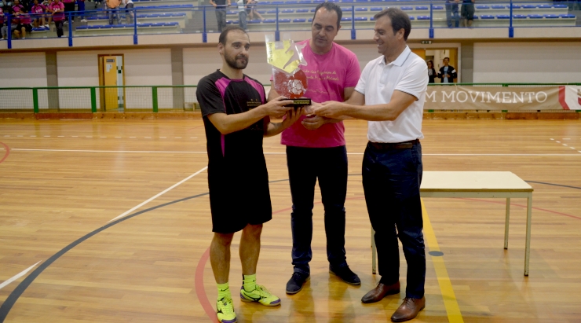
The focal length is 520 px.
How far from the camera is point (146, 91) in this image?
17.3 meters

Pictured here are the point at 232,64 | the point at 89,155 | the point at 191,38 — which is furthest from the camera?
the point at 191,38

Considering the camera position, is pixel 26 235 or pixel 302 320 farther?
pixel 26 235

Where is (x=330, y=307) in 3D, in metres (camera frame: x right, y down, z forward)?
(0.26, 0.95, 3.35)

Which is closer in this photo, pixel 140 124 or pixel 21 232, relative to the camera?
pixel 21 232

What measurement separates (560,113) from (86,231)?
13.7 meters

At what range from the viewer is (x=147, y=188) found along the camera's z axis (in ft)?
22.6

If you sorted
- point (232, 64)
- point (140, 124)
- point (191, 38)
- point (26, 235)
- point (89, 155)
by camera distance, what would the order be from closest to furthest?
point (232, 64), point (26, 235), point (89, 155), point (140, 124), point (191, 38)

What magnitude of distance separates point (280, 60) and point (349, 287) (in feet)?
5.50

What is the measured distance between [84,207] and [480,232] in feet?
14.2

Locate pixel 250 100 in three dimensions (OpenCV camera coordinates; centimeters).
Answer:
(-24, -37, 312)

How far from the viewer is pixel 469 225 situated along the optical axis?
16.6ft

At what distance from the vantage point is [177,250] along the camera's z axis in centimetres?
447

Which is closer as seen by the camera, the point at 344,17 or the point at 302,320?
the point at 302,320

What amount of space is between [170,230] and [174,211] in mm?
707

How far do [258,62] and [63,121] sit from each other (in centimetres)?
692

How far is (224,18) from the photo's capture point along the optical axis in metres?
17.8

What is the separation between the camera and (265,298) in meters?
3.40

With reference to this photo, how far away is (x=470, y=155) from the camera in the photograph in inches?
352

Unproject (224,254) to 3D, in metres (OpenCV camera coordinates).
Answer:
(-0.41, 0.57, 3.19)

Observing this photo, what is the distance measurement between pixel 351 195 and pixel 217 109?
12.1 feet

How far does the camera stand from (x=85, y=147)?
10688 millimetres

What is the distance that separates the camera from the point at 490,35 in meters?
16.8
